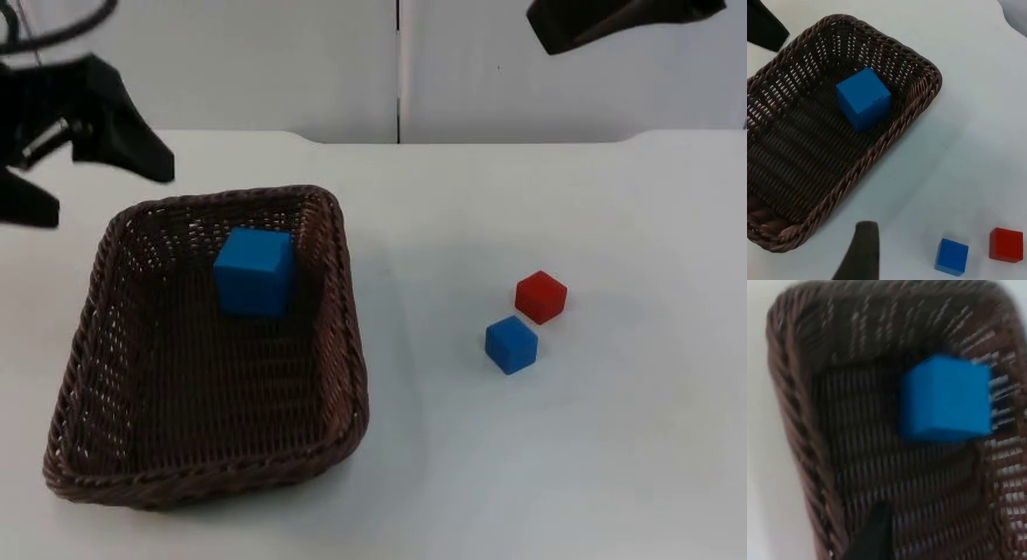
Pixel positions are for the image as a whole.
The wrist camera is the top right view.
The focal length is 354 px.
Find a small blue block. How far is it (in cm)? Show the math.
Pixel: (951, 255)
Edges: (937, 254), (965, 261)
Apparent size = sqrt((965 - 937)^2 + (261 - 254)^2) = 29 px
Physical size ≈ 2.9 cm
Distance = focal length * physical size / apparent size = 354 * 2.9 / 29 = 35.4 cm
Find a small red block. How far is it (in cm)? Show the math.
Pixel: (1006, 245)
Edges: (1006, 261), (1007, 229)
Apparent size = sqrt((1007 - 1006)^2 + (261 - 229)^2) = 32 px
Physical size ≈ 3.5 cm
Distance = focal length * physical size / apparent size = 354 * 3.5 / 32 = 38.7 cm
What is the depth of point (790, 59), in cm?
46.4
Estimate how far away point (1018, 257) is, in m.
0.379
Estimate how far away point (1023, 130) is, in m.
0.476
